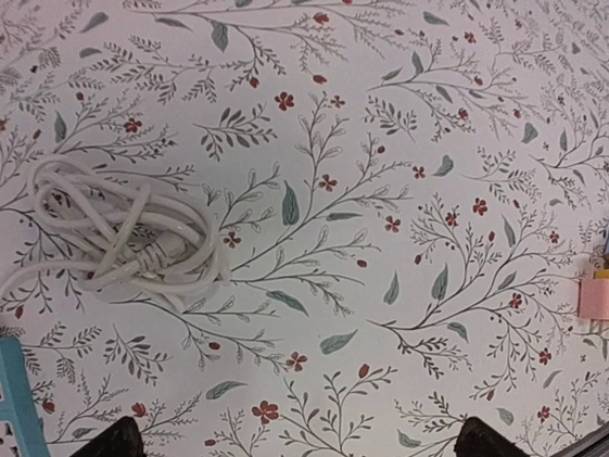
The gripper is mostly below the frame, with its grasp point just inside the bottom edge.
Input: Checking: how far is the cube at pixel 597,292 from my camera right now?
Output: around 29.4cm
Input: How much left-right adjustment before the fingers are lined up with the cube at pixel 597,292?
Output: 30.6cm to the right
